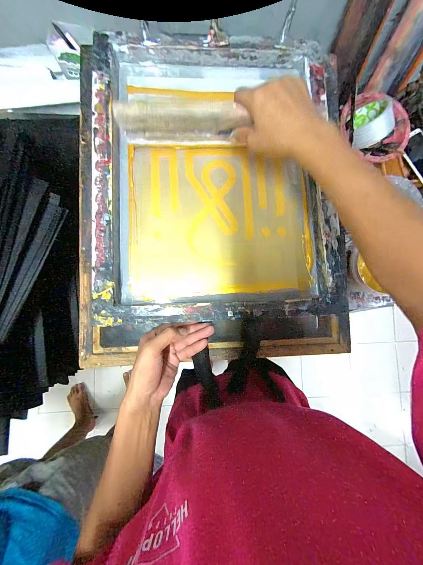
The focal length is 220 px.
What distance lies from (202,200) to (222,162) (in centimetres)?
8.2

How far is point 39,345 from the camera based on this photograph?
40.2 centimetres

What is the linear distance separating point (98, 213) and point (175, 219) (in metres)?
0.12

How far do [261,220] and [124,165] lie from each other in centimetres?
26.2

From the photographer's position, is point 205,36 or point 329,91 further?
point 329,91

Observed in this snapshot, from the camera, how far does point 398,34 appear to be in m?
0.47

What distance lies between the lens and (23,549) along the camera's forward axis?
16.51 inches

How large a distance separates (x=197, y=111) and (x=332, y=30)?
471 millimetres

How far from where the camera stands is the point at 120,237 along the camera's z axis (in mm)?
385

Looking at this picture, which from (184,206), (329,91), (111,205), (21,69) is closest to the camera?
(111,205)

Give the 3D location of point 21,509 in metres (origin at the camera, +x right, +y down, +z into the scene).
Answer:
(-0.404, 0.483, 0.477)

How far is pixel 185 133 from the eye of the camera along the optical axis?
350 mm

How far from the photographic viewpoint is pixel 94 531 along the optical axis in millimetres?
270

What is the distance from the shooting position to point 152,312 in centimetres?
34.9

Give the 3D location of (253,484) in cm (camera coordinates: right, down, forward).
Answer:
(4.5, 21.5, 23.9)

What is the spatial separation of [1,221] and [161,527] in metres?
0.41

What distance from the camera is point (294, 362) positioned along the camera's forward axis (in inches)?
53.59

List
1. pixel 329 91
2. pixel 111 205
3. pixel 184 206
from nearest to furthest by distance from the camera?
1. pixel 111 205
2. pixel 184 206
3. pixel 329 91

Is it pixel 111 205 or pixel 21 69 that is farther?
pixel 21 69

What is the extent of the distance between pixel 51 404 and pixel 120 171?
4.864 feet

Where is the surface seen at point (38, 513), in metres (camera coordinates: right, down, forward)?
(-0.372, 0.496, 0.482)

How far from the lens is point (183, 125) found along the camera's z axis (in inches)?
12.98
